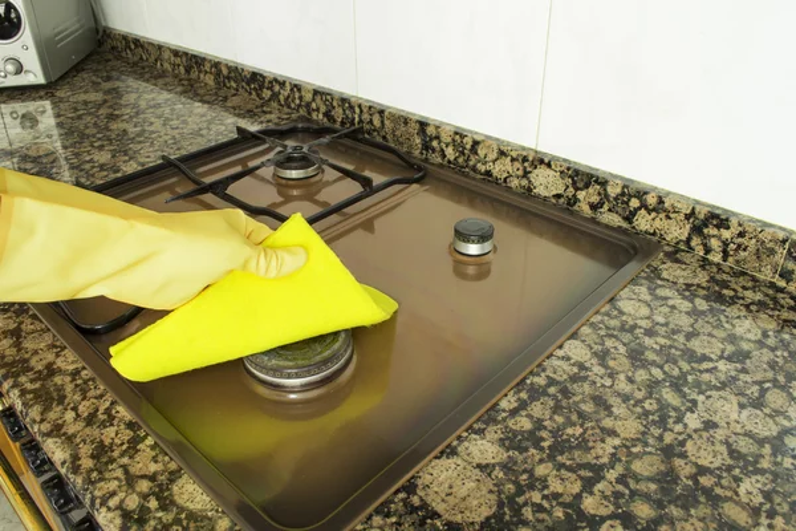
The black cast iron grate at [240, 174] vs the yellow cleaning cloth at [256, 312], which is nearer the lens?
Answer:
the yellow cleaning cloth
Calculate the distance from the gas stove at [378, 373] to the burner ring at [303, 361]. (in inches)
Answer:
3 in
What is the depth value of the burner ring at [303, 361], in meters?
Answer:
0.85 m
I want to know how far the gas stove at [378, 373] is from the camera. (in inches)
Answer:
34 in
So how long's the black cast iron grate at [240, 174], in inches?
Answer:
18 in
